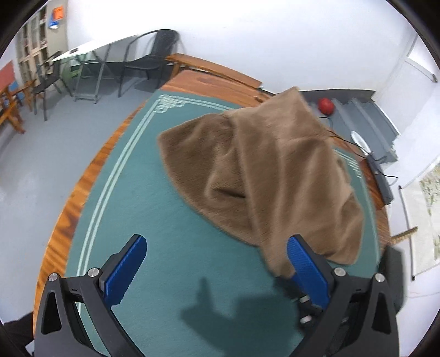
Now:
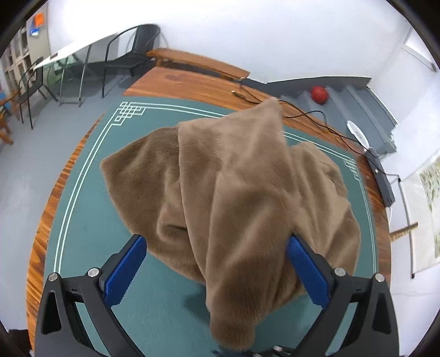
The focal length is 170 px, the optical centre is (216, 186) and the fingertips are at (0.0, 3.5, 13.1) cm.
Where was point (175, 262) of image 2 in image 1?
[223, 218]
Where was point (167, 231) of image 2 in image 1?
[215, 193]
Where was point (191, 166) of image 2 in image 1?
[247, 138]
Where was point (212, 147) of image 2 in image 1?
[261, 125]
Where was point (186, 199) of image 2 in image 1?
[246, 162]
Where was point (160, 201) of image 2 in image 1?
[209, 170]
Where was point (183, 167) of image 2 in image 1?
[241, 138]
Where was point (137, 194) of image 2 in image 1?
[191, 162]
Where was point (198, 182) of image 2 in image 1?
[255, 149]
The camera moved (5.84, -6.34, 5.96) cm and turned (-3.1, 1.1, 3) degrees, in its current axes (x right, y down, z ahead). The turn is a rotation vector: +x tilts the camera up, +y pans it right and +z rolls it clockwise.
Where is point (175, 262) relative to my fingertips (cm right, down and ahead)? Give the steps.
In image 1: (223, 218)
Lens distortion: too large to triangulate
Estimated depth ≈ 20.0 cm
Right of the camera ≈ -5.4 cm
Down from the camera ≈ 10.0 cm
From the fingertips = (right, down, depth) − fingertips = (-5.4, 10.0, 20.0) − (0.0, 3.5, 13.1) = (-5.4, 6.5, 6.9) cm
Between the fingers? no
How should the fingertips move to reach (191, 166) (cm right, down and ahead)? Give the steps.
In image 1: (247, 138)
Lens distortion: small
Corrected for the turn = (247, 138) rotated by (3.1, -1.1, -3) degrees = (241, 127)
Parallax in x = 241 − 191 = 50 px
Pixels from centre = 241 − 216 = 25 px
Depth = (focal length × move right − pixels from centre × move ahead) / parallax = (170 × 5.84 − 25 × 5.96) / 50 = (992.8 − 149) / 50 = 843.8 / 50 = 16.9 cm
Right of the camera = (x − centre x) × depth / focal length = (191 − 216) × 16.9 / 170 = -2.5 cm
Down from the camera = (y − centre y) × depth / focal length = (166 − 186) × 16.9 / 170 = -2.0 cm
From the fingertips = (right, down, depth) − fingertips = (-2.5, -2.0, 16.9) − (0.0, 3.5, 13.1) = (-2.5, -5.5, 3.8) cm
Between the fingers? no
